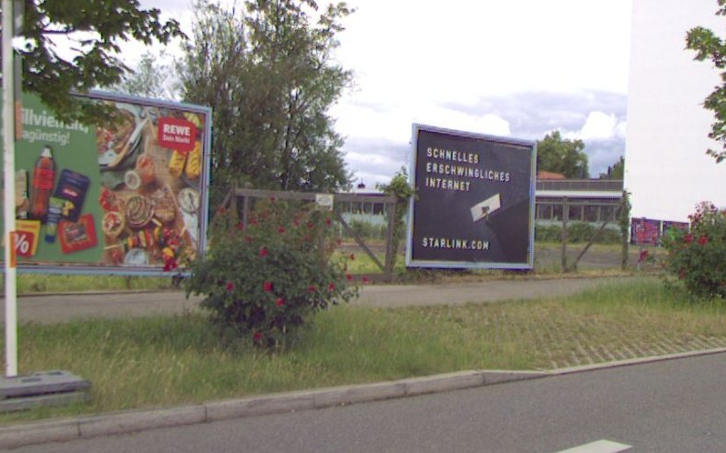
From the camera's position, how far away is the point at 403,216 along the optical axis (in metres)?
18.1

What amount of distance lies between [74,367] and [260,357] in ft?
6.99

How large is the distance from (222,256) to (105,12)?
9.23 ft

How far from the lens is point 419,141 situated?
1843 centimetres

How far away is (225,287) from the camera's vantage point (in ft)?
30.3

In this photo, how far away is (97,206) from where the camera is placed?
14293 mm

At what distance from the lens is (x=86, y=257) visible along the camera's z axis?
14.2 metres

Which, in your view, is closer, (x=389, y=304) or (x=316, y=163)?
(x=389, y=304)

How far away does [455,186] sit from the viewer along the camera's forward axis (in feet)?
62.5

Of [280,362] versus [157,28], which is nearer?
[280,362]

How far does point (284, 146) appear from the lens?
4546 cm

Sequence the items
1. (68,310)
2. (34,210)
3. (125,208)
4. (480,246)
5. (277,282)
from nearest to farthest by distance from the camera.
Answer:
(277,282), (68,310), (34,210), (125,208), (480,246)

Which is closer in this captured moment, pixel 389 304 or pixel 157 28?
pixel 157 28

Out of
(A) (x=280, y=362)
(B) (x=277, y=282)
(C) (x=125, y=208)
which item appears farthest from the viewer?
(C) (x=125, y=208)

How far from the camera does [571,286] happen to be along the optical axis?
1825 cm

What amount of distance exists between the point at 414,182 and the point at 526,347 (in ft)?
28.0

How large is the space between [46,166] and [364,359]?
750 cm

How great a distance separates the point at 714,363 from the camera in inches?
390

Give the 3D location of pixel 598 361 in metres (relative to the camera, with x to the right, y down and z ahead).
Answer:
(2.52, 1.40, 9.80)

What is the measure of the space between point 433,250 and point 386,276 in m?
1.33

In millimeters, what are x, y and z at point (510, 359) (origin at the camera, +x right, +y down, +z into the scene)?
(1507, 1318, 9308)

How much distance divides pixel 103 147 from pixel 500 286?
313 inches

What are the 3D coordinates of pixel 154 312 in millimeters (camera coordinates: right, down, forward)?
(-2641, 1046, 11389)
